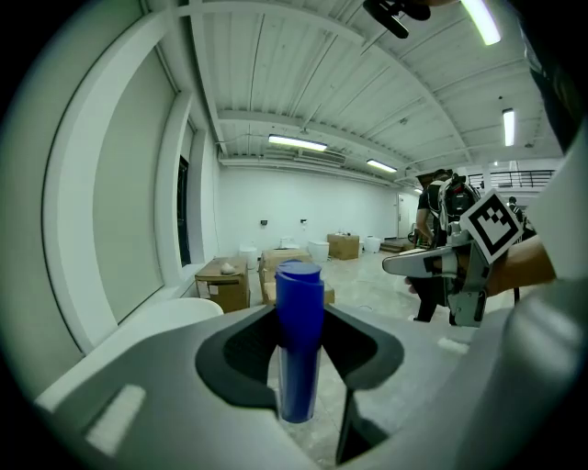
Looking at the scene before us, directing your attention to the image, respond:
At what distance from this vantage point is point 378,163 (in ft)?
9.438

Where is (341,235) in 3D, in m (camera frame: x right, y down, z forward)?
(1.227, -0.051, 3.589)

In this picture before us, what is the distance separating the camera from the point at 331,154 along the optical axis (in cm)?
302.7

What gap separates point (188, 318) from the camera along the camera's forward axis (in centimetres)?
66.0

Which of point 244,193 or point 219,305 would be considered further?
point 244,193

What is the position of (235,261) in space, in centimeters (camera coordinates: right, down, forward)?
(-72.7, 29.2, 161.4)

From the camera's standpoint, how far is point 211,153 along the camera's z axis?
2.143 metres

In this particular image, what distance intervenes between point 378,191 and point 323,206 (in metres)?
2.459

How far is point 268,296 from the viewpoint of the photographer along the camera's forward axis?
99.7 centimetres

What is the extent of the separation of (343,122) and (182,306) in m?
3.281

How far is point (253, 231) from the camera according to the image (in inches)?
132.97

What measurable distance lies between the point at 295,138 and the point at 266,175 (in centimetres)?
139.4

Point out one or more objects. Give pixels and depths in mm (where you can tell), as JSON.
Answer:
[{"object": "bathtub", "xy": [166, 317]}, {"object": "bottle", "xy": [299, 340], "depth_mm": 78}]

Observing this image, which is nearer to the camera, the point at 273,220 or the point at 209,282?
the point at 209,282

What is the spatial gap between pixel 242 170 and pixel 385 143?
3.482 metres

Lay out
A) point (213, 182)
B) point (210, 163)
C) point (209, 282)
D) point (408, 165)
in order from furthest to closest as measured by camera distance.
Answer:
point (408, 165)
point (213, 182)
point (210, 163)
point (209, 282)

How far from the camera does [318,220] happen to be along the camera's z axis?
12.812 feet

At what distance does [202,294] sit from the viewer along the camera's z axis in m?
1.102
